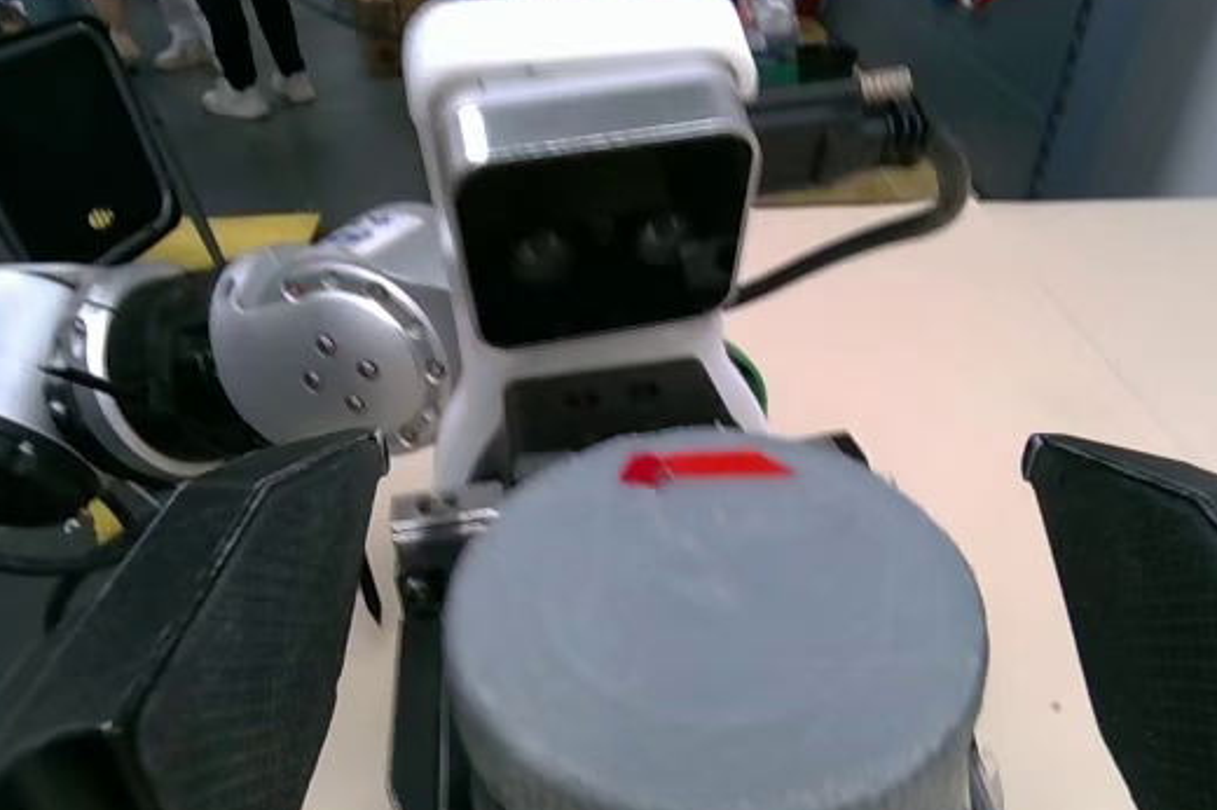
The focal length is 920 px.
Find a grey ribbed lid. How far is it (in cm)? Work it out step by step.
Location: (714, 680)
Opposite edges: (446, 651), (984, 670)
Size in the image = √((984 - 446)² + (670 - 651)²) = 538 px
Actual size ≈ 4.2 cm
Distance from the camera = focal length × actual size / size in the image = 920 × 4.2 / 538 = 7.2 cm
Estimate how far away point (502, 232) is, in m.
0.120
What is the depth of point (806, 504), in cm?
8.4
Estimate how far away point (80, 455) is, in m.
0.261
